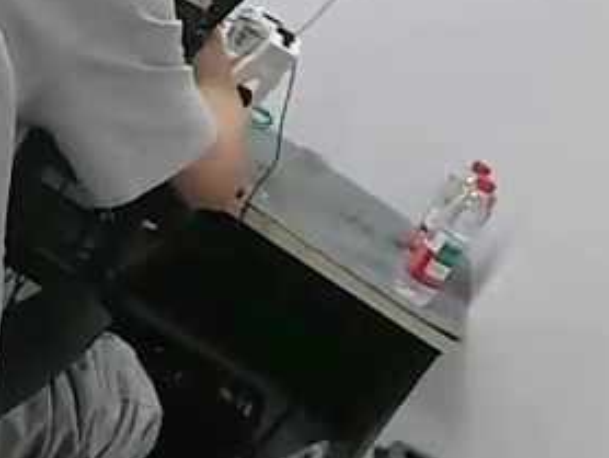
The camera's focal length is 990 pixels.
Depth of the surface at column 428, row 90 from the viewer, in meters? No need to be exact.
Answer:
About 1.75 meters from the camera.
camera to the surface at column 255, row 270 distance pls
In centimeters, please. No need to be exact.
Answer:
The camera is 168 centimeters from the surface at column 255, row 270.
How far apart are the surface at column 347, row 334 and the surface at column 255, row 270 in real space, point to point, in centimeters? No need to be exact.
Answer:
Straight line: 19 centimeters.
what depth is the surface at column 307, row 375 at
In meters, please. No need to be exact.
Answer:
I'd estimate 1.71 meters.
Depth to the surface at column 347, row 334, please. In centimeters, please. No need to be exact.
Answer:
I'd estimate 168 centimeters.
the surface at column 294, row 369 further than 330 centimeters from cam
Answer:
No.
